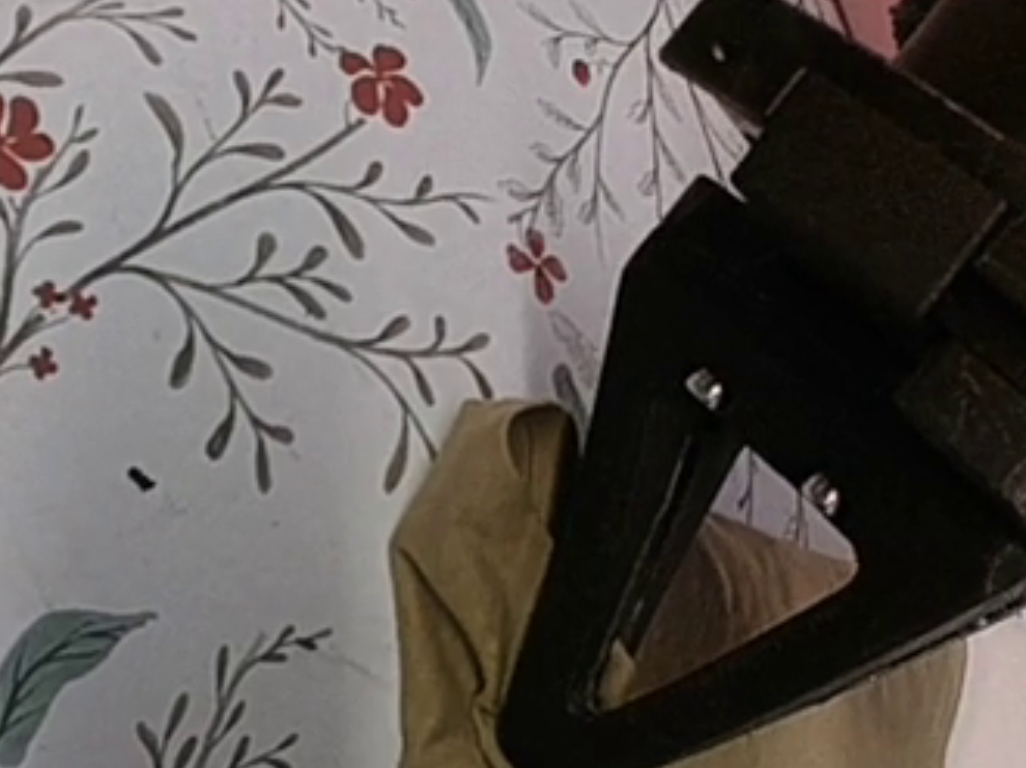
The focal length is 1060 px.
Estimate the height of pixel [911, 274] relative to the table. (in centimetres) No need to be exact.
9 centimeters

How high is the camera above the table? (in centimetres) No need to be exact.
13 centimeters

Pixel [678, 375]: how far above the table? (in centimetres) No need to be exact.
5 centimeters

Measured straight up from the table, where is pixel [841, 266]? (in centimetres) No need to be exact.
9 centimeters

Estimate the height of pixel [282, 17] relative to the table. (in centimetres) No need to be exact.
0 centimeters

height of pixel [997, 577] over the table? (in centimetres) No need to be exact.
8 centimeters

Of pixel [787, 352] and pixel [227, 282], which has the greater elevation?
Pixel [787, 352]

